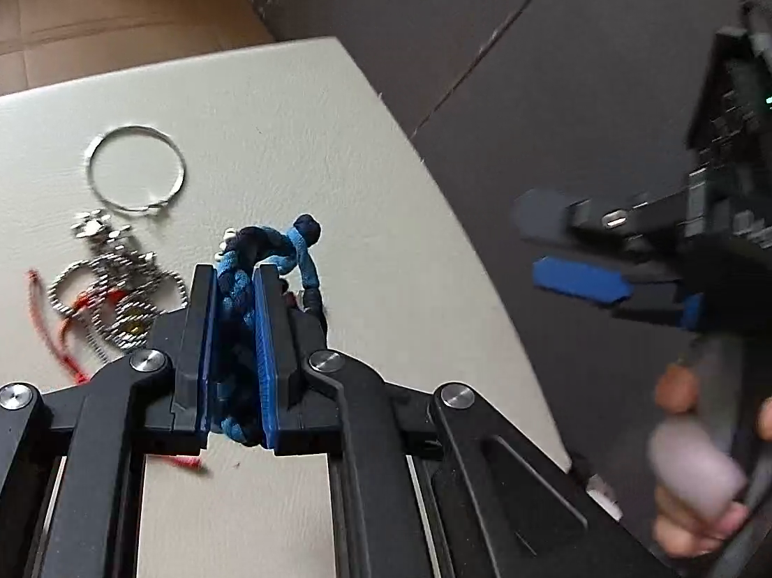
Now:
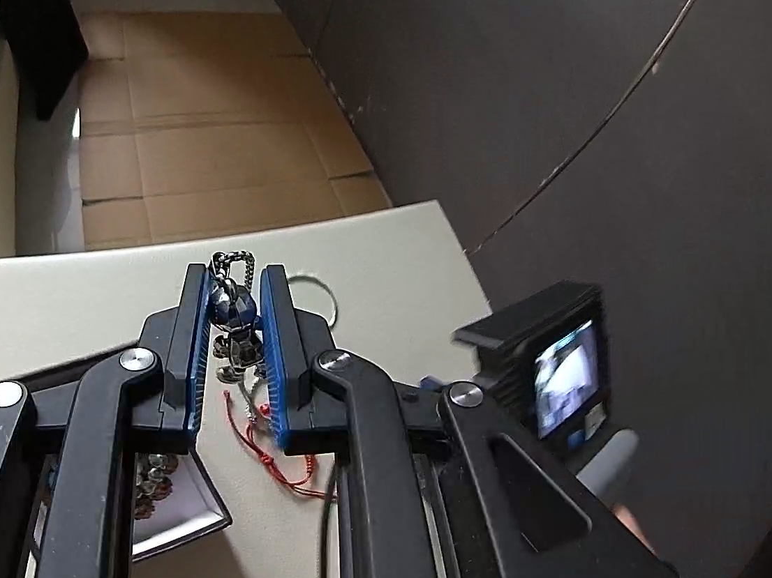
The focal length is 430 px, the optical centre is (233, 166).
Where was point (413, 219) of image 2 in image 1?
[303, 55]
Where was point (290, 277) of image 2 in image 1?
[115, 129]
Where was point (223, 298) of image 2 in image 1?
moved
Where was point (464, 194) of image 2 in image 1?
[394, 72]
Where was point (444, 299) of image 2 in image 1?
[357, 155]
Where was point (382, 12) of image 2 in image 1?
out of view
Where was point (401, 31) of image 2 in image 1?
out of view
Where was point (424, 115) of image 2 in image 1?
out of view
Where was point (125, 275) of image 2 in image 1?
out of view
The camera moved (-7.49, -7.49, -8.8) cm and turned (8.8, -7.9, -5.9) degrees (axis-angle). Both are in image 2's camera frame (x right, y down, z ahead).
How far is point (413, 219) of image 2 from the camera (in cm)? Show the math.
In image 1: (303, 55)
Lens distortion: too large to triangulate
Estimated depth ≈ 37.4 cm
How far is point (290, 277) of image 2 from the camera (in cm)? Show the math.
In image 1: (115, 129)
Lens distortion: small
With the camera's turn undone = (115, 129) rotated by (-8.8, 7.9, 5.9) degrees = (178, 187)
Shift in x = 178 - 290 = -112 px
Pixels from centre = 178 - 233 = -55 px
Depth = (focal length × move right - pixels from centre × move ahead) / shift = (430 × (-7.49) - (-55) × (-8.8)) / (-112) = (-3220.7 - 484) / (-112) = -3704.7 / (-112) = 33.1 cm
